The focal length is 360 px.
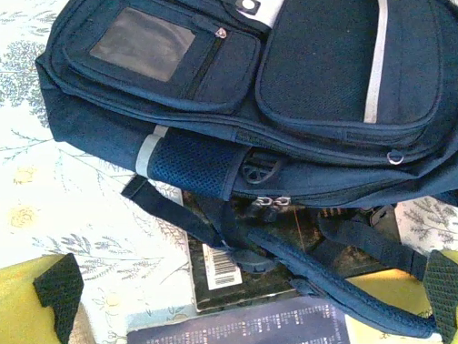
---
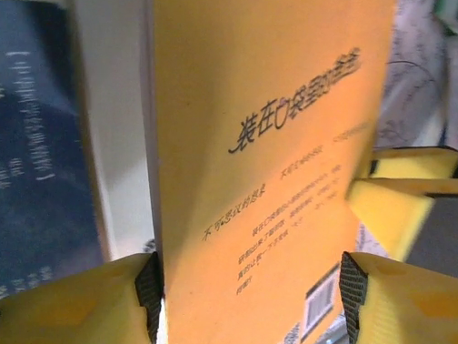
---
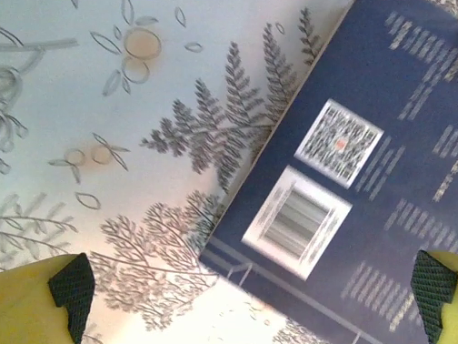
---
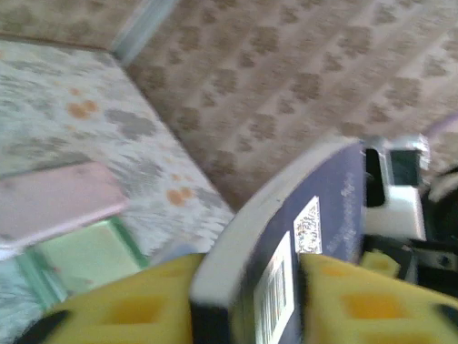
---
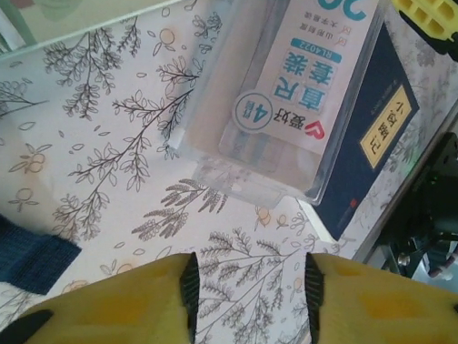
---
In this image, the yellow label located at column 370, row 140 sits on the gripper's right.
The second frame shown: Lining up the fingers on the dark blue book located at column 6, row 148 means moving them 6.0 cm left and 3.3 cm up.
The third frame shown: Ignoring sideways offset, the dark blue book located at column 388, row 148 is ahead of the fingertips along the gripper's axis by 4.8 cm.
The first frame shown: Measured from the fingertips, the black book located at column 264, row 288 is 23.4 cm away.
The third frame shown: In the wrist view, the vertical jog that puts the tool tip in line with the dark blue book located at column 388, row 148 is 1.1 cm up.
